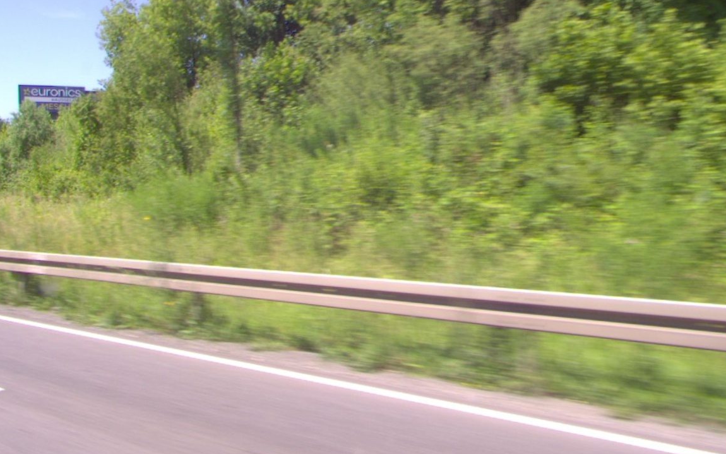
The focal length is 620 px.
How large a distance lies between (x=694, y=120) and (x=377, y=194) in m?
5.73

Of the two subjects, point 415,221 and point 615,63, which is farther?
point 615,63

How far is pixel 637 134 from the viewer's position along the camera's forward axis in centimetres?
1147

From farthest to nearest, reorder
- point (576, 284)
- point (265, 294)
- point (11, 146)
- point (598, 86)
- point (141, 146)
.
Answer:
1. point (11, 146)
2. point (141, 146)
3. point (598, 86)
4. point (576, 284)
5. point (265, 294)

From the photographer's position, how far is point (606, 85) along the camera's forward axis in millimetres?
13032

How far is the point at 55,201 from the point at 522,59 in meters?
24.8

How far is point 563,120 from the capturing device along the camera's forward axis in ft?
40.1

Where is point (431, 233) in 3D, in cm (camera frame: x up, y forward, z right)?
(-10, 1088, 120)

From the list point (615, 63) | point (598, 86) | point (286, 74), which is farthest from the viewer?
point (286, 74)

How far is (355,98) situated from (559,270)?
1193 centimetres

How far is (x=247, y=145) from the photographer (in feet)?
53.2

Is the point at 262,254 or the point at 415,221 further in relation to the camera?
the point at 262,254

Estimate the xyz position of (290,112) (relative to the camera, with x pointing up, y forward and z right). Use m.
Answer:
(3.72, 20.69, -2.46)

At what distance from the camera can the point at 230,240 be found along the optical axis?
1223cm

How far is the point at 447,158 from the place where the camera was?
1190 cm

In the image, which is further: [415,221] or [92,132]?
[92,132]

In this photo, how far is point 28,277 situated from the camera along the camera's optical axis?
9.66 m

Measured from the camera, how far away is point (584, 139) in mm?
12396

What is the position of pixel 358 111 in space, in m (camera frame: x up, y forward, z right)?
(3.33, 18.43, -0.13)

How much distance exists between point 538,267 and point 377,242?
112 inches

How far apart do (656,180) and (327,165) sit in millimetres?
7437

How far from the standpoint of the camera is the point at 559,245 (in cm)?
873

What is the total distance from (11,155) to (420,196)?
4047cm
